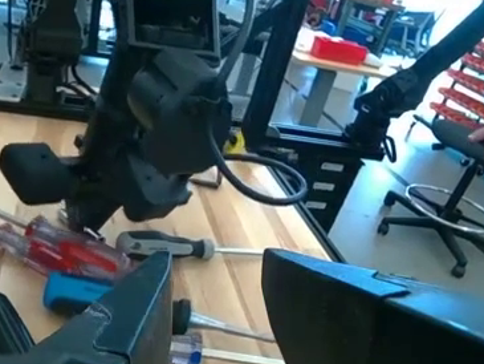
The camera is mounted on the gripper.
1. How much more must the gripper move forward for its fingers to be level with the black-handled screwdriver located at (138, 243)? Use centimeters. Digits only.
29.0
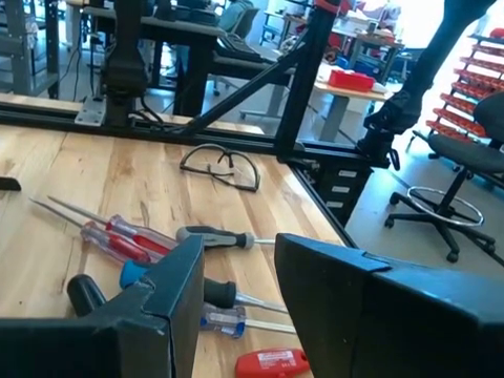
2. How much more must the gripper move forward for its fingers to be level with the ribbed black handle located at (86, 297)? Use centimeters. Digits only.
16.7
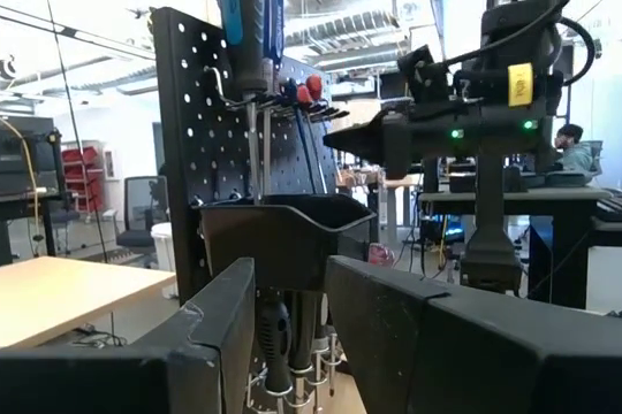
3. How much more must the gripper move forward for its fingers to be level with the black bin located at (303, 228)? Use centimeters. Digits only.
11.0
